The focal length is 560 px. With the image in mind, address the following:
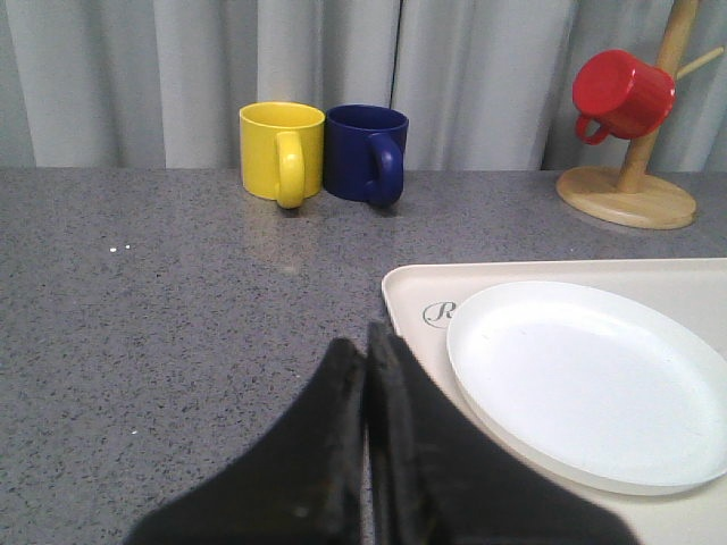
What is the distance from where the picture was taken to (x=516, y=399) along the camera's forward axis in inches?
13.91

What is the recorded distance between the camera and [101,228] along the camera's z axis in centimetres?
51.0

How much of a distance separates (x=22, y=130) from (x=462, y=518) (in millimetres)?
693

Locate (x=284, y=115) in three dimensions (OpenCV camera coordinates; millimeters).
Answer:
(-88, -146, 616)

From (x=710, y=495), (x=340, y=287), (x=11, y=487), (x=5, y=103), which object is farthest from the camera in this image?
(x=5, y=103)

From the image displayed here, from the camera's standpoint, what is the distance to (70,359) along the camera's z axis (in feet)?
1.180

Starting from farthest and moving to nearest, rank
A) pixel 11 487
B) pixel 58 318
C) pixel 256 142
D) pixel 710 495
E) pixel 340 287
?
pixel 256 142
pixel 340 287
pixel 58 318
pixel 710 495
pixel 11 487

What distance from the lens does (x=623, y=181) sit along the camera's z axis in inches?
25.04

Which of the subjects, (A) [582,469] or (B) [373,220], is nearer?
(A) [582,469]

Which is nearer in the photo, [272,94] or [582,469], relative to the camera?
[582,469]

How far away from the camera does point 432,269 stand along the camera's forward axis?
0.468 m

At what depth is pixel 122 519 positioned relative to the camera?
0.880 ft

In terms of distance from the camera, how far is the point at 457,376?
0.348m

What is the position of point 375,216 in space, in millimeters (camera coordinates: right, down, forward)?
(11, -32, 572)

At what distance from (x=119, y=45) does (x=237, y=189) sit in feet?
0.653

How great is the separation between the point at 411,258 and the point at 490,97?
266 millimetres

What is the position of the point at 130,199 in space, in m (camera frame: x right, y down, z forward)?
(-0.237, -0.049, 0.567)

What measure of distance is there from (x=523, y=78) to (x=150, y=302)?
0.477 metres

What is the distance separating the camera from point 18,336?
1.233ft

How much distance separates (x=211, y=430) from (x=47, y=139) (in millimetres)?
447

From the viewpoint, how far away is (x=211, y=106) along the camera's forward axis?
0.622m

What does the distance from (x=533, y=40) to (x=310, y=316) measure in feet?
1.375

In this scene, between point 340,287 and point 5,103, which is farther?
point 5,103
